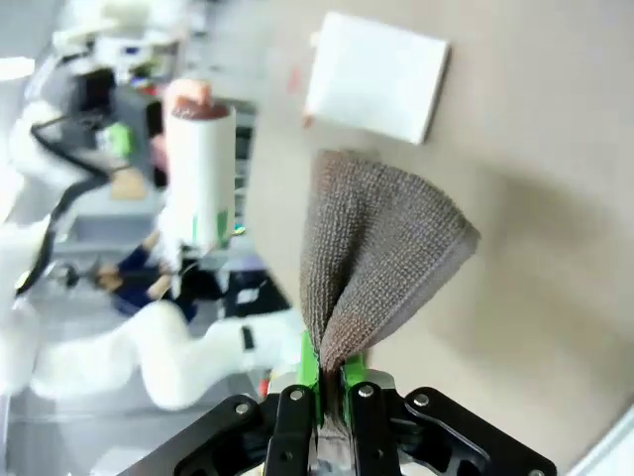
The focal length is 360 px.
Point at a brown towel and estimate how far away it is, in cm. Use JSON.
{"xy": [388, 238], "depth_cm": 10.8}
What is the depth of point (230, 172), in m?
0.253
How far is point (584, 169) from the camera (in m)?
0.202
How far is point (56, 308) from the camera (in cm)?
329.9
